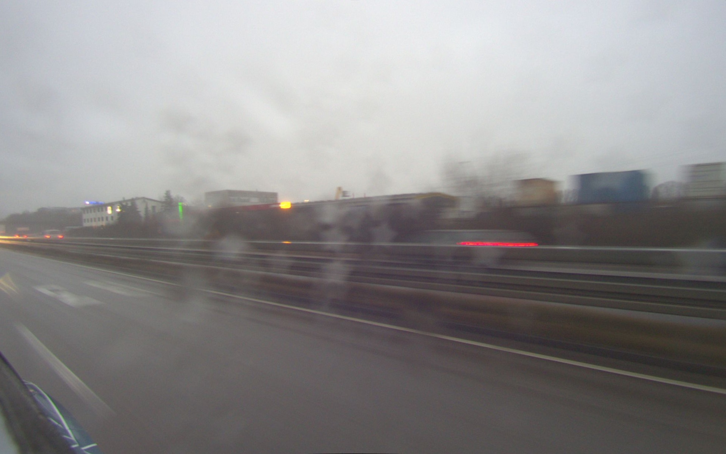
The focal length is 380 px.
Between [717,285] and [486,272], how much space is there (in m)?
2.86

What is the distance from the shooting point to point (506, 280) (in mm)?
5517

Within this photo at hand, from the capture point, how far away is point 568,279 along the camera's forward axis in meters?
5.01

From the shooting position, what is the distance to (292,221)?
34.5 m

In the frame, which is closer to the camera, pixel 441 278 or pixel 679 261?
pixel 679 261

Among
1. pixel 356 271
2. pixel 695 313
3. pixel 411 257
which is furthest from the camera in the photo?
pixel 356 271

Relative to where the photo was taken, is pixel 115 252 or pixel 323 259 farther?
pixel 115 252

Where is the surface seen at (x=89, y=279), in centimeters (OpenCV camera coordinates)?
(-848, 167, 1193)

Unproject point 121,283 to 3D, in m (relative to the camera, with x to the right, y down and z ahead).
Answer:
(-6.87, 1.64, 11.01)

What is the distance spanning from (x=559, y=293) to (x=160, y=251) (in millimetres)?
14950

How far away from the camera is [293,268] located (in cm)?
861

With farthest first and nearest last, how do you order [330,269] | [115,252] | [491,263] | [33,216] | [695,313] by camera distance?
1. [115,252]
2. [330,269]
3. [491,263]
4. [695,313]
5. [33,216]

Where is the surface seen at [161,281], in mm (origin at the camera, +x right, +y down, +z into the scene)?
(-5867, 1631, 11317)

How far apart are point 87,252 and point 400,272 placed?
65.1 feet

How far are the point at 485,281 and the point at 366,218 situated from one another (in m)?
20.0

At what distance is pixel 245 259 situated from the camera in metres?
9.87

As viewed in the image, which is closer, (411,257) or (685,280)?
(685,280)

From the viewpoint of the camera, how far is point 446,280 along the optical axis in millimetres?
6136

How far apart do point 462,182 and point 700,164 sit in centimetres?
2016

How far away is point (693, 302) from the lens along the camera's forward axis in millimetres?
4157

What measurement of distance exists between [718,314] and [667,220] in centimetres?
1721

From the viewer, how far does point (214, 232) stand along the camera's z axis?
131 feet

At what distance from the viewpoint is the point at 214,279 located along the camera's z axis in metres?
10.8
